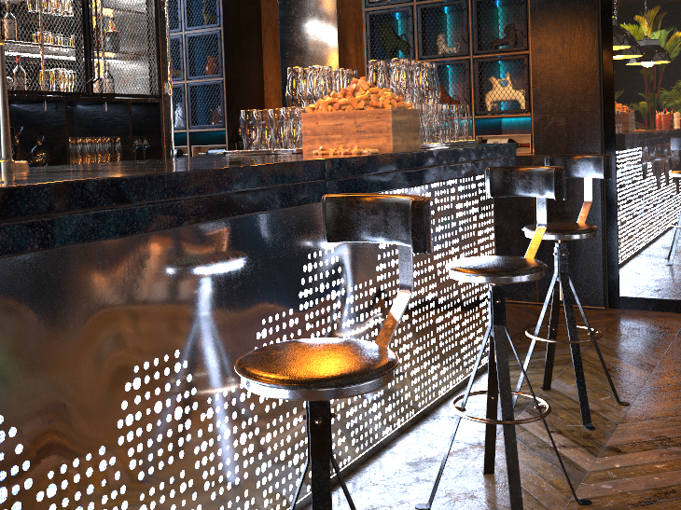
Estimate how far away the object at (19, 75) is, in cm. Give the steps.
Endpoints: (19, 55), (19, 90)
Actual span ≈ 23.8 cm
Span in pixels = 90 - 55 = 35 px
Focal length ≈ 830 px
Distance = focal length * actual span / span in pixels = 830 * 23.8 / 35 = 564.4 cm
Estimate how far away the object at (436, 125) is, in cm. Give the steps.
Endpoints: (434, 103), (434, 143)
Actual span ≈ 19.7 cm
Span in pixels = 143 - 103 = 40 px
Distance = focal length * actual span / span in pixels = 830 * 19.7 / 40 = 408.8 cm
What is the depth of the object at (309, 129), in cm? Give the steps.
Endpoints: (309, 106), (311, 152)
Actual span ≈ 21.8 cm
Span in pixels = sqrt((311 - 309)^2 + (152 - 106)^2) = 46 px
Distance = focal length * actual span / span in pixels = 830 * 21.8 / 46 = 393.3 cm
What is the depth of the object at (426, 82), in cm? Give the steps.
Endpoints: (423, 61), (429, 104)
Actual span ≈ 21.5 cm
Span in pixels = sqrt((429 - 423)^2 + (104 - 61)^2) = 43 px
Distance = focal length * actual span / span in pixels = 830 * 21.5 / 43 = 415.0 cm
